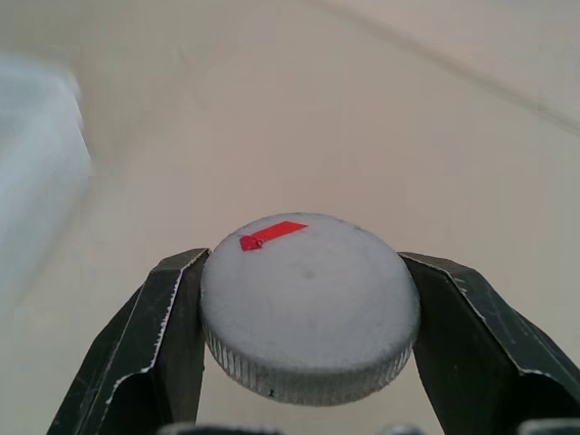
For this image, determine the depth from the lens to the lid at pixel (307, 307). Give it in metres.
about 0.079 metres
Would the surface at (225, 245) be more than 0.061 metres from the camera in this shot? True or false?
true
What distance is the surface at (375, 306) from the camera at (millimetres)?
about 80 millimetres
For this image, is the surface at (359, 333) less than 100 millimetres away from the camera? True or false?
true
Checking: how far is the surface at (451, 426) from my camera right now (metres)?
about 0.074 metres
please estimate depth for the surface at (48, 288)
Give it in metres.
about 0.164 metres
